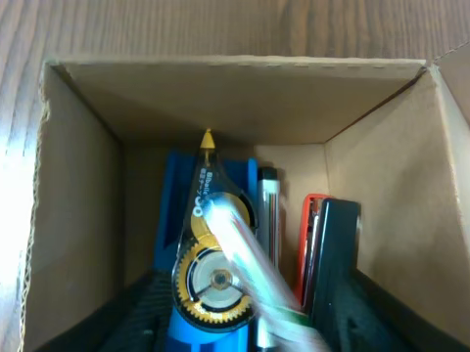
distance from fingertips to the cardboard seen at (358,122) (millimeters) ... 119
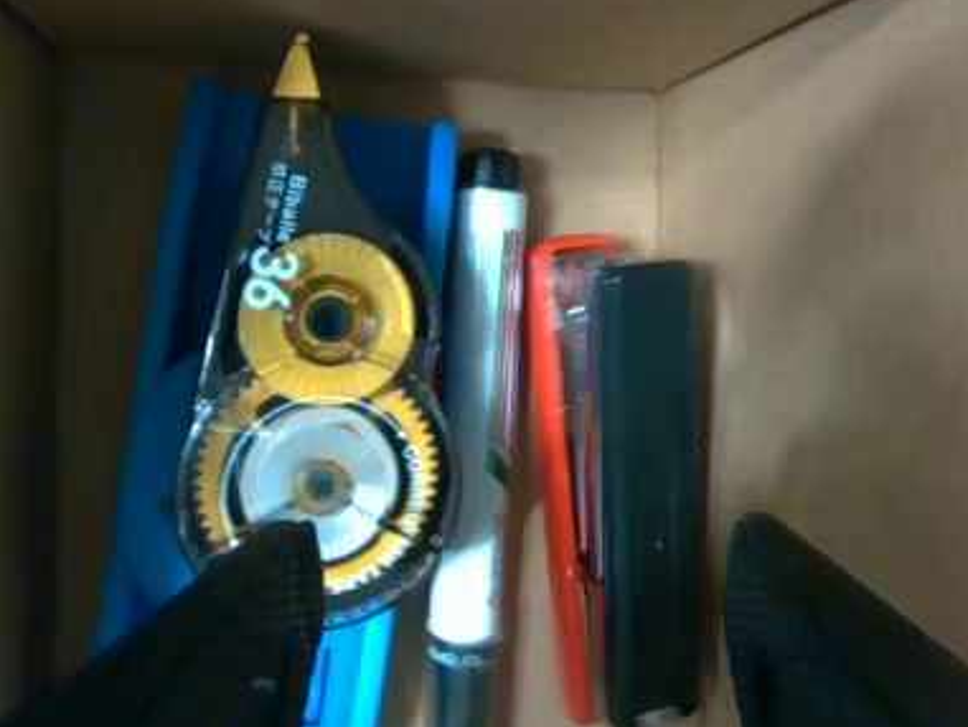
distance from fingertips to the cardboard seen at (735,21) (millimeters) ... 99
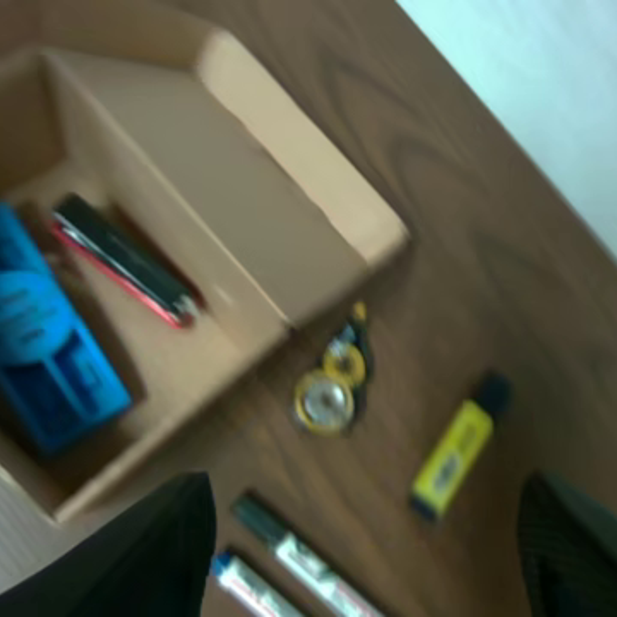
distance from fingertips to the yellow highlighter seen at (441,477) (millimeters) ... 302
